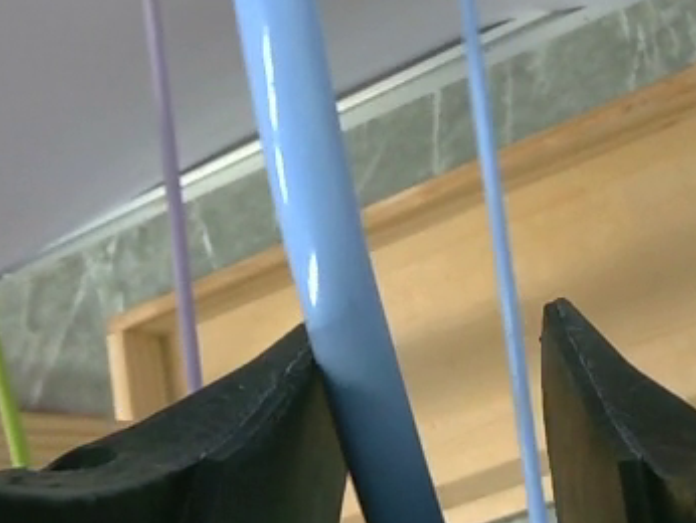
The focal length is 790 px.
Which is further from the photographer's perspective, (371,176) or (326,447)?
(371,176)

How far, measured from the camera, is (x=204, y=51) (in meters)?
0.598

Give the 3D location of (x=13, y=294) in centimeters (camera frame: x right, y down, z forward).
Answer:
(-31.0, 3.0, 80.0)

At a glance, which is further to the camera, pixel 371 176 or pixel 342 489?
pixel 371 176

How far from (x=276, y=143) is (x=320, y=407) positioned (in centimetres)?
3.8

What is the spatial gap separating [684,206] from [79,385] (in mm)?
531

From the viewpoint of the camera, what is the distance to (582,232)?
1.814 feet

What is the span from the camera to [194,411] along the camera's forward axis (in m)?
0.095

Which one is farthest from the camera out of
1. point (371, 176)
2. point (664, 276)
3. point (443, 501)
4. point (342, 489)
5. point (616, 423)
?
point (371, 176)

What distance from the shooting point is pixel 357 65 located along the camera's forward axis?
0.649 metres

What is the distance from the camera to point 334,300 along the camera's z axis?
4.35 inches

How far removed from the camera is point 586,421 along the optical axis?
0.086m

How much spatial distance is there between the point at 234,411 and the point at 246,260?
1.763 feet

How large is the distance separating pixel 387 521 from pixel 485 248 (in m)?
0.485

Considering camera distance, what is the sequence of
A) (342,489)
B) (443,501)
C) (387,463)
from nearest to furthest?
(387,463) < (342,489) < (443,501)

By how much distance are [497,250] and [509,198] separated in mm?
45

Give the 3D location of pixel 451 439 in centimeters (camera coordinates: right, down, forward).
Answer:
(7.4, 12.6, 56.4)

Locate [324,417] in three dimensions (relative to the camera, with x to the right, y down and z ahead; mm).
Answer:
(-3, 23, 119)

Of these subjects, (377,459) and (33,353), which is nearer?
(377,459)

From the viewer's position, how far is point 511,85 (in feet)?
2.020

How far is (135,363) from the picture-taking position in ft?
2.161

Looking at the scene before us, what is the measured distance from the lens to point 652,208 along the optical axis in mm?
533

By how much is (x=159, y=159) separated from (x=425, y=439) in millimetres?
338
